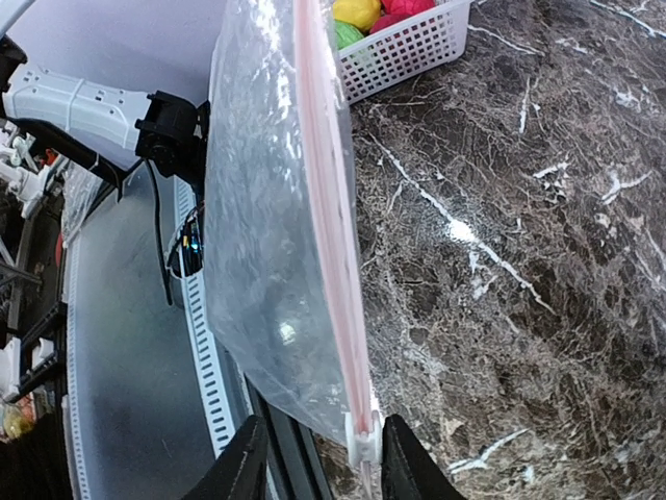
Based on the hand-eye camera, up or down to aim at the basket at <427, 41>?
Up.
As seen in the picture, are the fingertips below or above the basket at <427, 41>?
Below.
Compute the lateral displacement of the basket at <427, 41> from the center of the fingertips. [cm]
11.4 cm right.
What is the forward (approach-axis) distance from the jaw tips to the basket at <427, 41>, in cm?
34.5 cm.
